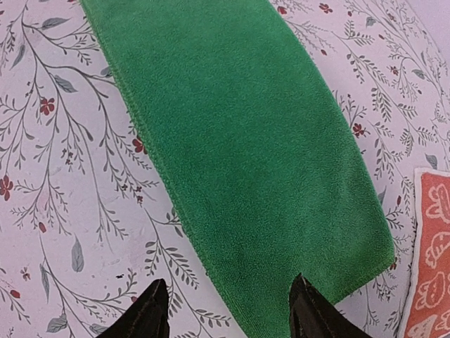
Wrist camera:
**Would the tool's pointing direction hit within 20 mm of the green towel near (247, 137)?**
nope

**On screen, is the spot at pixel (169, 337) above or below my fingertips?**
below

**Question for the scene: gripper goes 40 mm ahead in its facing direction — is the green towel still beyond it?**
yep

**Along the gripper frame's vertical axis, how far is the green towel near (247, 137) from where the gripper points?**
36 mm up

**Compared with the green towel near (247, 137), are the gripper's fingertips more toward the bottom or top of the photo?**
bottom

